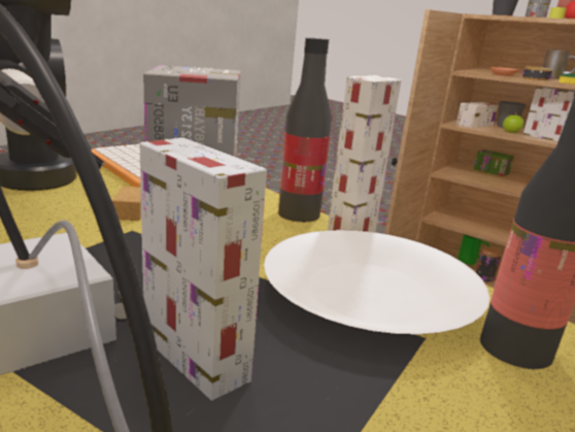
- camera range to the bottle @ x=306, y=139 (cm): 67
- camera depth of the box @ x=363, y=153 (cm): 60
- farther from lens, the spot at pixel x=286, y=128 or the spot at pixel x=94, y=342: spot at pixel x=286, y=128
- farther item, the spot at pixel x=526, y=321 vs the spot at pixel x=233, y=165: spot at pixel x=526, y=321
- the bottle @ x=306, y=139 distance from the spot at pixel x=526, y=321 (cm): 35
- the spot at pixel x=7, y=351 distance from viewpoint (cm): 36
